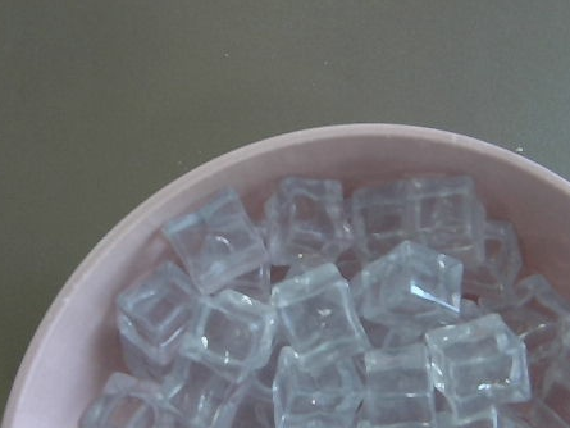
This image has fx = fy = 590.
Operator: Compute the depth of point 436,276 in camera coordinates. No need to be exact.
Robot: about 19 centimeters
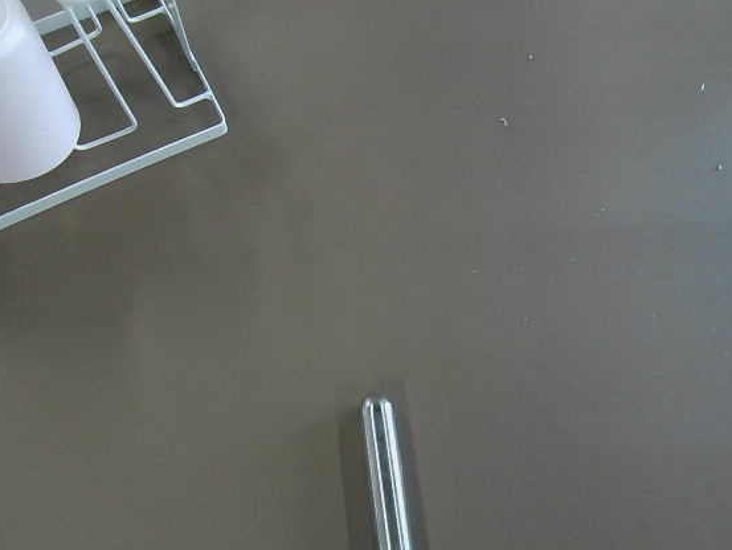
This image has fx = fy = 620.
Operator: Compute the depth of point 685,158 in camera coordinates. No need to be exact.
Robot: about 49 centimeters
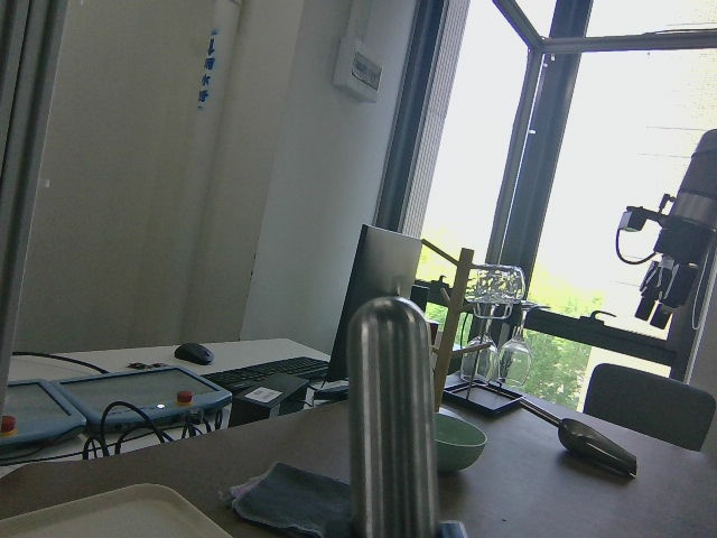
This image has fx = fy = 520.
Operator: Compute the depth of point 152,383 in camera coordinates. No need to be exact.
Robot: about 111 centimeters
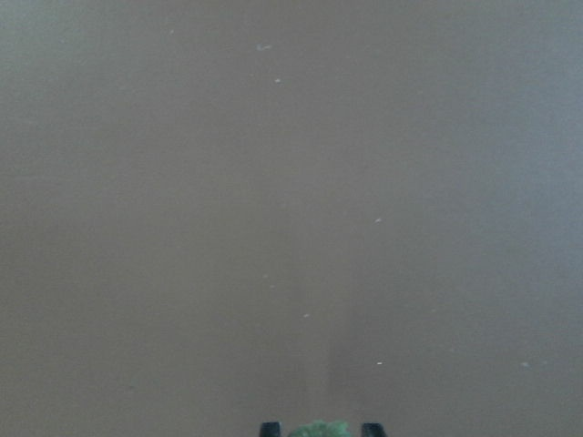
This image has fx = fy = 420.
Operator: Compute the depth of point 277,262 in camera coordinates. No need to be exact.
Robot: about 19 centimeters
